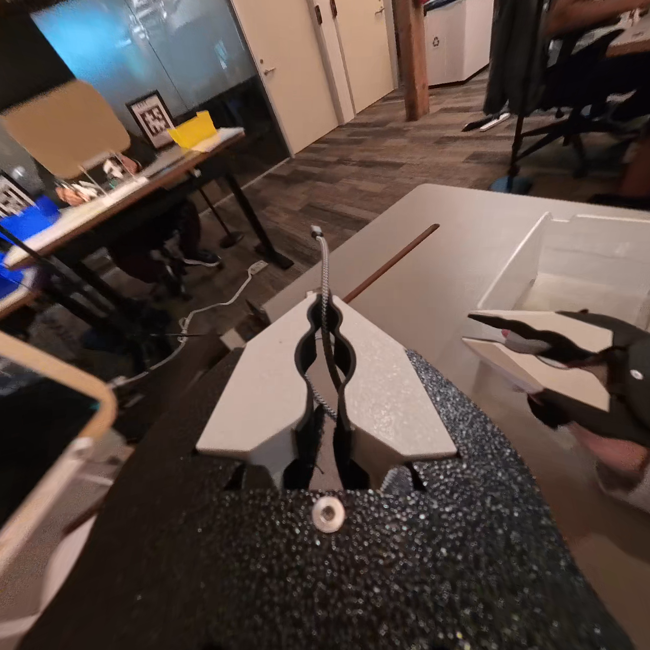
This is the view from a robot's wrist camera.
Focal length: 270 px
What is the true 3D distance from the white divided tray at (563, 263) to the grey table at (443, 230) in centimetres? No need to be exact. Answer: 25
the depth at the grey table at (443, 230) in centimetres? No need to be exact. Answer: 62
Need the closer of the white divided tray at (563, 263) and the spot at (646, 585) to the camera. Answer: spot at (646, 585)
Please report the distance between the lens and the spot at (534, 307). (Unit: centimetres) No need to be exact. Answer: 42
Estimate the distance between the camera and the spot at (262, 356). (Unit: centimetres) No need to be exact. Answer: 9
How far is the spot at (272, 71) from where the picture was taken in centimetres? No need to be exact. Answer: 323
Camera-to-spot at (41, 5) range in centimetres? No need to be exact. Answer: 217
How much distance separates the camera from the spot at (603, 164) in centimetres? No need to be exact. Answer: 162
